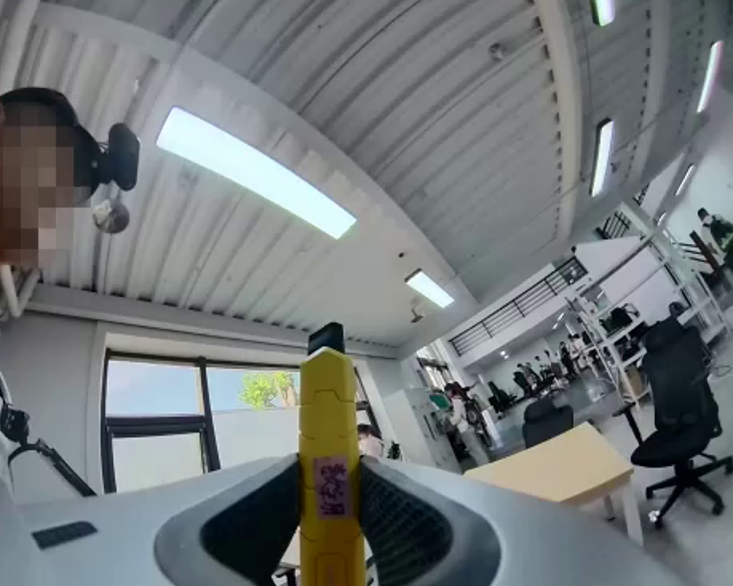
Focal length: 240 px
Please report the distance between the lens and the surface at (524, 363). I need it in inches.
234in.
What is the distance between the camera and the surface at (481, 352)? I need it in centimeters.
616cm.
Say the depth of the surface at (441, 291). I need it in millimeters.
3081mm.
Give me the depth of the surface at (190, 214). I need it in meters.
1.46m.
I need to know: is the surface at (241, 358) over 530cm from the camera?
No.
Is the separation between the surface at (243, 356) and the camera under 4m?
Yes.
